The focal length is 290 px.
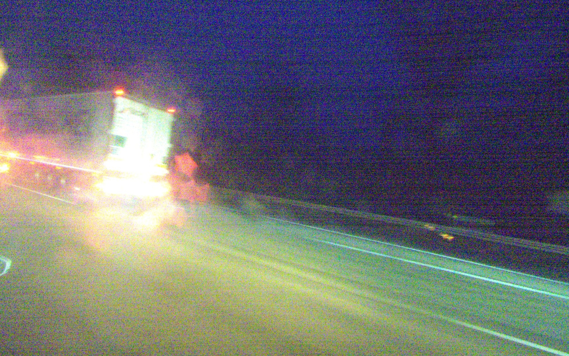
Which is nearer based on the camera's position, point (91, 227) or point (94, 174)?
point (91, 227)

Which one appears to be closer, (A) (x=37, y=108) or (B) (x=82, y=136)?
(B) (x=82, y=136)

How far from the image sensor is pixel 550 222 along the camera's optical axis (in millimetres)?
16446

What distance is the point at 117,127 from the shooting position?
397 inches

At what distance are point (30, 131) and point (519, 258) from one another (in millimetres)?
22048

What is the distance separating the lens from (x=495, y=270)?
1178cm

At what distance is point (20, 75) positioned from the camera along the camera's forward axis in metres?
40.8

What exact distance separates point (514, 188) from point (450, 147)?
15.0 feet

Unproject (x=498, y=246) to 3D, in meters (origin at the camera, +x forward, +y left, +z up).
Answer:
(11.89, -8.64, -2.34)

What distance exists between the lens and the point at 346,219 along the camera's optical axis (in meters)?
17.3

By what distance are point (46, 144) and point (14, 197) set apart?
14.3 ft

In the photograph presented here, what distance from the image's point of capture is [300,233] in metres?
10.2

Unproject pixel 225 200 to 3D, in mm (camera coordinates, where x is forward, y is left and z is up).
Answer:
(22845, 4725, -1120)

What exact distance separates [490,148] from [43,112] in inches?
1134

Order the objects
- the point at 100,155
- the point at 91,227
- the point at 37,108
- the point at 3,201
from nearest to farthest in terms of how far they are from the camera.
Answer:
the point at 91,227 < the point at 3,201 < the point at 100,155 < the point at 37,108

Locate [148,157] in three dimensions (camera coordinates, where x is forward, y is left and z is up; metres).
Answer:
(10.83, 5.09, 1.00)

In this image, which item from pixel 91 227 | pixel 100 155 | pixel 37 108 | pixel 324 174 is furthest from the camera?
pixel 324 174

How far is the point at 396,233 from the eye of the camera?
14118 mm

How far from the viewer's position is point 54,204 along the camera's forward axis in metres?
9.13

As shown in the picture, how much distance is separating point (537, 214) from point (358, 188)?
1102 cm

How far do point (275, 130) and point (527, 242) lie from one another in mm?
20974

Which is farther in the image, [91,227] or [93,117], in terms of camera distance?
[93,117]

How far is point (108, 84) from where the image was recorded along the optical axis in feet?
34.3
